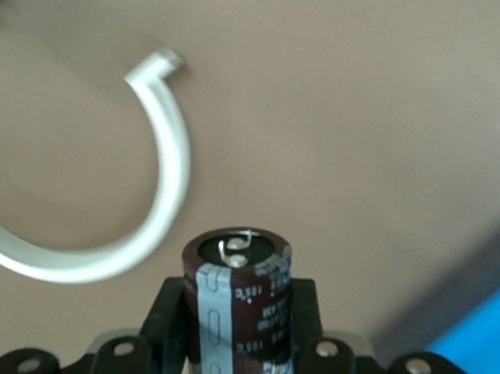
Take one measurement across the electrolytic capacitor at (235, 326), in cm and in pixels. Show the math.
Physical span ≈ 2.5 cm
Edges: (194, 327), (289, 325)
Span in the image = √((289 − 194)² + (327 − 325)²) = 95 px
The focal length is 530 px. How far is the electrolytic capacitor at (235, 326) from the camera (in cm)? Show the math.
Depth = focal length × physical span / span in the image = 530 × 2.5 / 95 = 13.9 cm
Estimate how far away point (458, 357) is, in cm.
34.4
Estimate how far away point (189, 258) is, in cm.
13.8
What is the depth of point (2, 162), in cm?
34.2
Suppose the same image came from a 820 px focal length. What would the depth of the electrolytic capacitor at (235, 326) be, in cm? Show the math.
Depth = focal length × physical span / span in the image = 820 × 2.5 / 95 = 21.6 cm
